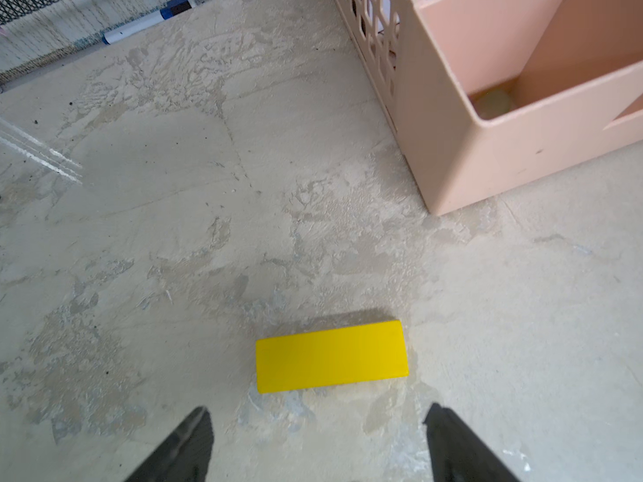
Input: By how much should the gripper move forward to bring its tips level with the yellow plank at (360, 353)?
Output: 0.068 m
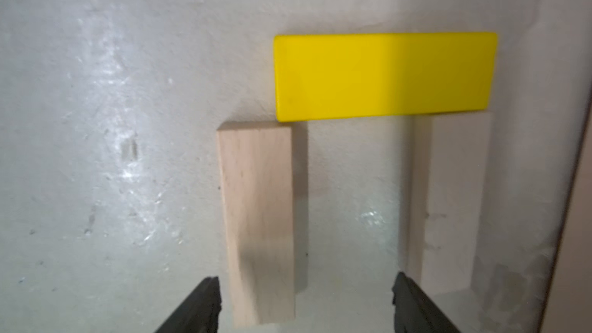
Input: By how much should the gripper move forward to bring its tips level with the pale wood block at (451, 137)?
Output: 0.043 m
